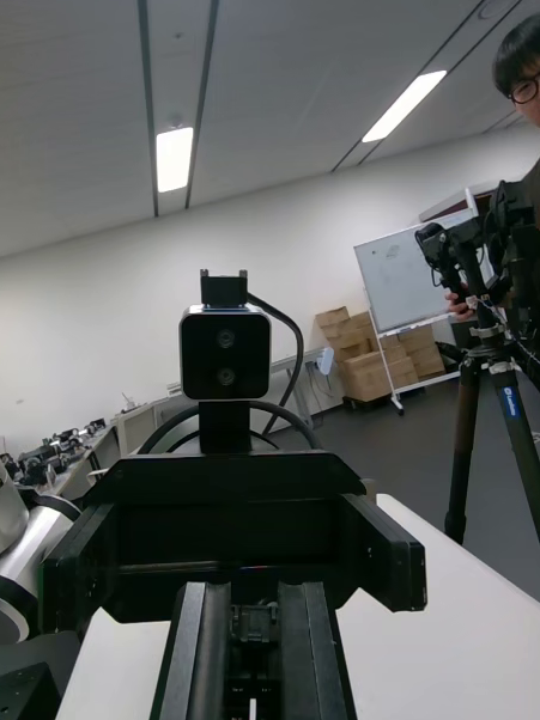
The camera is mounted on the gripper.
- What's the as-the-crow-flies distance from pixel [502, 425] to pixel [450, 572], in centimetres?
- They're about 311.9 cm apart.
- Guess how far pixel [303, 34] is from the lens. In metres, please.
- I'd estimate 2.933 m.
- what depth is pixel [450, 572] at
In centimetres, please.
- The camera is 77.6 cm from pixel [450, 572].
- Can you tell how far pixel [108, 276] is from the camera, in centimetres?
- I'd estimate 530.2 cm.
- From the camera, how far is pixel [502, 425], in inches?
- I'd estimate 139.3 in.
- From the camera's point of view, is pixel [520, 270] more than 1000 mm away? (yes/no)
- no
